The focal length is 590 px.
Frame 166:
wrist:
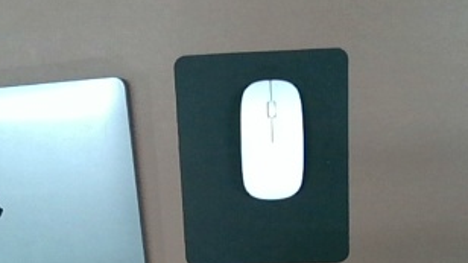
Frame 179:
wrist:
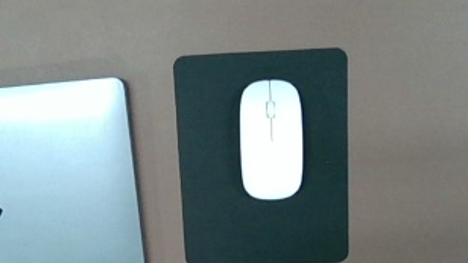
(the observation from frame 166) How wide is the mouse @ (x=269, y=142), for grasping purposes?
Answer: 2.4 inches
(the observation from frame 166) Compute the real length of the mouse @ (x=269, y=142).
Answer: 4.5 inches
